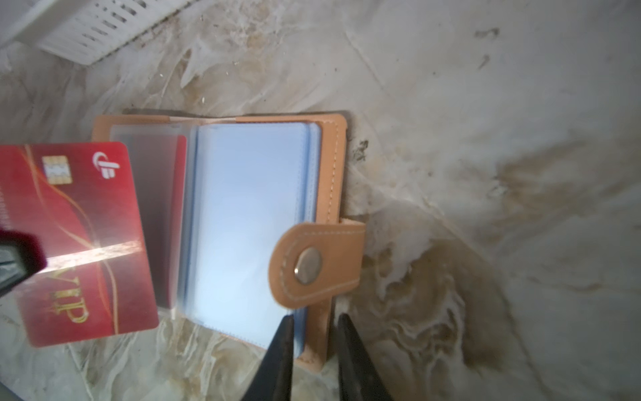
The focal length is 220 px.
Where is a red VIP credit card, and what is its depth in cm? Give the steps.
Position in the image: (67, 194)
Opposite edges: (55, 144), (91, 338)
Apparent size = √((91 - 55)² + (338 - 144)²) = 197 px
Real size ≈ 8.2 cm
Depth = focal length × real size / apparent size = 220 × 8.2 / 197 = 9.2 cm
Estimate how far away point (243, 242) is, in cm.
10.5
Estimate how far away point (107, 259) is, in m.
0.103
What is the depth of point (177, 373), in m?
0.132
